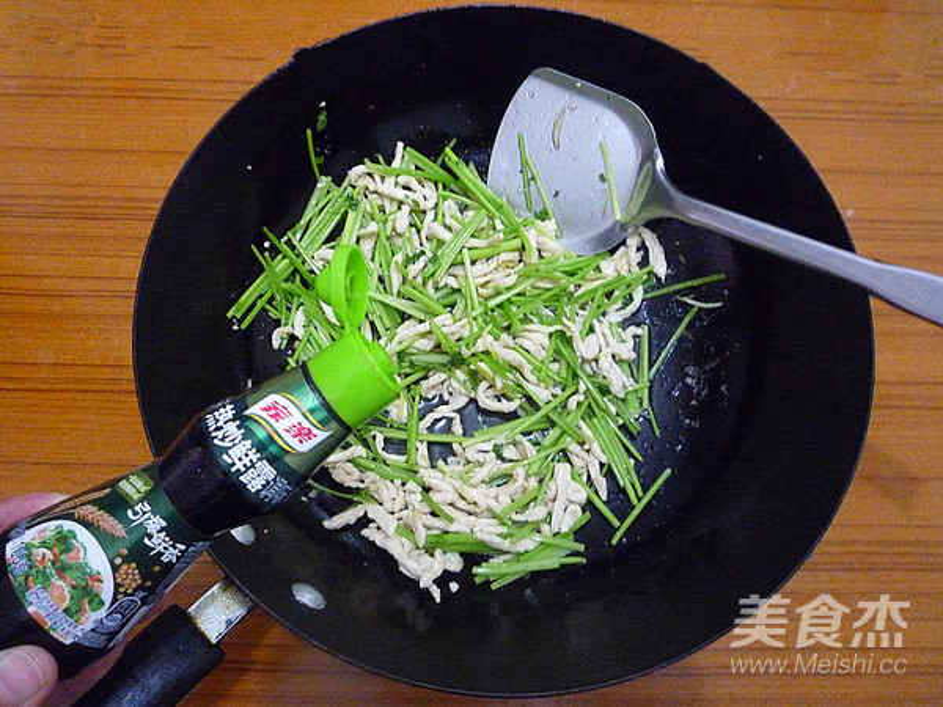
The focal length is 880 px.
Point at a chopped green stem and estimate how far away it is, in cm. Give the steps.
Location: (640, 506)
Endpoints: (612, 542), (668, 468)
Apparent size = √((668 − 612)² + (542 − 468)²) = 93 px
Physical size ≈ 4.3 cm
Distance = focal length × physical size / apparent size = 880 × 4.3 / 93 = 40.7 cm
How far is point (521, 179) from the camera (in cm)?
42.3
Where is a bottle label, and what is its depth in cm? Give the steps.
Location: (274, 435)
Endpoints: (223, 468), (324, 402)
Apparent size = √((324 − 223)² + (468 − 402)²) = 121 px
Physical size ≈ 3.9 cm
Distance = focal length × physical size / apparent size = 880 × 3.9 / 121 = 28.4 cm
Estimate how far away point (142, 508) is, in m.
0.29
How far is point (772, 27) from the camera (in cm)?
44.8
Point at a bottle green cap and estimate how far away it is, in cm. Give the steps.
Location: (352, 352)
Endpoints: (340, 245), (360, 424)
Apparent size = √((360 − 340)² + (424 − 245)²) = 180 px
Physical size ≈ 5.8 cm
Distance = focal length × physical size / apparent size = 880 × 5.8 / 180 = 28.4 cm
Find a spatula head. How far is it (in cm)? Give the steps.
Location: (571, 156)
Endpoints: (533, 73), (612, 245)
Apparent size = √((612 − 533)² + (245 − 73)²) = 189 px
Physical size ≈ 9.0 cm
Distance = focal length × physical size / apparent size = 880 × 9.0 / 189 = 41.9 cm
